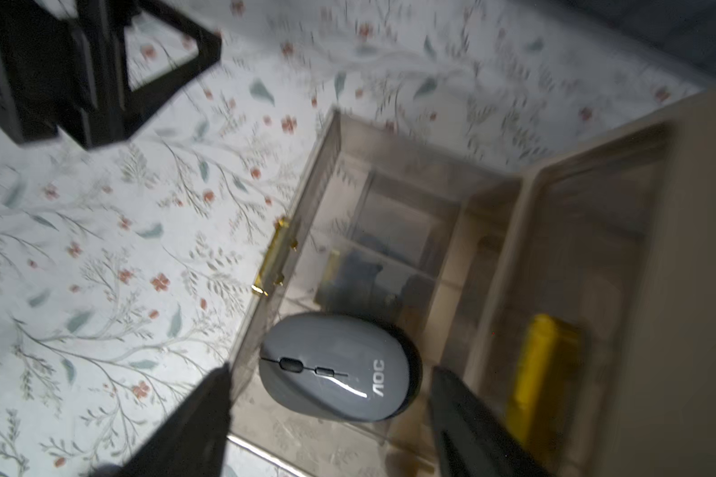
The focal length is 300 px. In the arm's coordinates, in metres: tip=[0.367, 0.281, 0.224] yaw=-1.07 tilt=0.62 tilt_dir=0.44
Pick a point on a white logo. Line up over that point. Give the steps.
White logo: pixel (378, 362)
Spot straight below the gripper: (328, 321)
Offset right in the image ≈ 0.033 m
Offset up in the image ≈ -0.023 m
Image right, in the arm's axes = (cos(yaw), sin(yaw)) = (cos(-1.07), sin(-1.07)) = (0.480, -0.877)
Image up, in the arm's axes = (-sin(yaw), cos(yaw)) = (0.877, 0.480)
Move = offset right * image right + offset up * image up = 0.033 * (0.480, -0.877) + (-0.023) * (0.877, 0.480) = (-0.004, -0.040) m
Goal = tip + move = (0.367, 0.281) + (-0.004, -0.040) = (0.363, 0.241) m
Distance to move = sqrt((-0.004)^2 + (-0.040)^2) = 0.040 m
Lined up before moving (within 0.02 m)? 0.040 >= 0.02, so no
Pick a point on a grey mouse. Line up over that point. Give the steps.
Grey mouse: pixel (339, 367)
Spot straight below the gripper: (328, 321)
Offset right in the image ≈ 0.008 m
Offset up in the image ≈ -0.027 m
Image right, in the arm's axes = (cos(yaw), sin(yaw)) = (cos(-1.07), sin(-1.07)) = (0.480, -0.877)
Image up, in the arm's axes = (-sin(yaw), cos(yaw)) = (0.877, 0.480)
Move = offset right * image right + offset up * image up = 0.008 * (0.480, -0.877) + (-0.027) * (0.877, 0.480) = (-0.020, -0.020) m
Goal = tip + move = (0.367, 0.281) + (-0.020, -0.020) = (0.347, 0.261) m
Distance to move = sqrt((-0.020)^2 + (-0.020)^2) = 0.028 m
Lined up before moving (within 0.02 m)? 0.028 >= 0.02, so no
